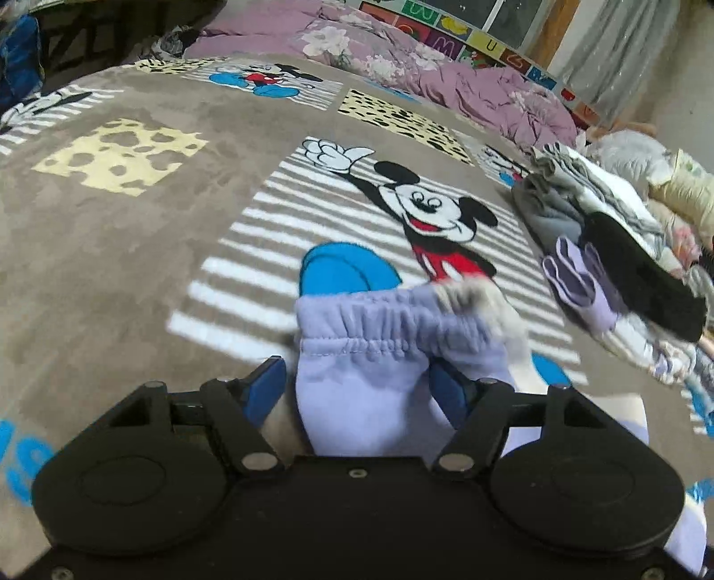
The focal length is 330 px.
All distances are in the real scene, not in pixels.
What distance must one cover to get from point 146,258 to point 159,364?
0.069m

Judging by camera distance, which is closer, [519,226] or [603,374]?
[603,374]

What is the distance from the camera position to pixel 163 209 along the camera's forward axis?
0.623ft

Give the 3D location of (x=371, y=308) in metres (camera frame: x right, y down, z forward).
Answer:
(0.006, 0.010, 0.150)

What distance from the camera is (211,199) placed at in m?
0.215

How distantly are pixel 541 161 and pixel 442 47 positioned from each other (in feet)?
4.097

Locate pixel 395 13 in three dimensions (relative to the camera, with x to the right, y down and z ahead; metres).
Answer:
(0.162, -1.211, 1.097)

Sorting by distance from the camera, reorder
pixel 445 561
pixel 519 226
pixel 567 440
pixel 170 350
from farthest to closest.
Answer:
1. pixel 519 226
2. pixel 170 350
3. pixel 567 440
4. pixel 445 561

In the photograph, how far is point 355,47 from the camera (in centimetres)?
95.7

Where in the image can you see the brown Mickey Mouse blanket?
[134,250]

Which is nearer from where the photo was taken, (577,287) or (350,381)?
(350,381)

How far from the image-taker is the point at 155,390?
0.271ft

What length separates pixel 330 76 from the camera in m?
0.756

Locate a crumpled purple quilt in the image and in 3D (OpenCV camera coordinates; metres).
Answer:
(402, 67), at (0.157, -0.789, 1.002)

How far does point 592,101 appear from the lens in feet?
3.977

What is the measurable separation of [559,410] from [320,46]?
1236 mm

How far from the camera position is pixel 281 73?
24.62 inches

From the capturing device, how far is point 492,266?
288 millimetres

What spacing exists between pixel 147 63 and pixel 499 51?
1.437 m
